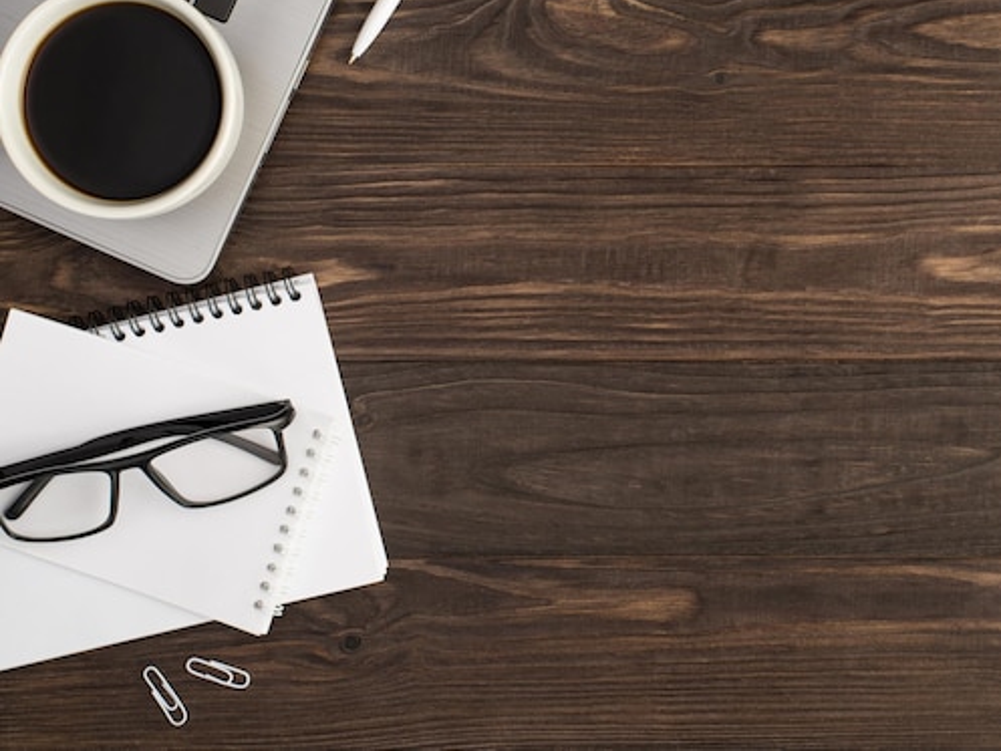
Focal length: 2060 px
camera depth of the notebook page at 307,383 (inches) = 34.7
camera range to pixel 913,323 (inches) = 34.8
depth to the black coffee in cup at 121,101 (inches) = 32.5
pixel 196,516 depth value (inches) = 34.8
pixel 593,57 distance to camera (inches) = 34.4
depth at pixel 724,363 (inches) = 34.9
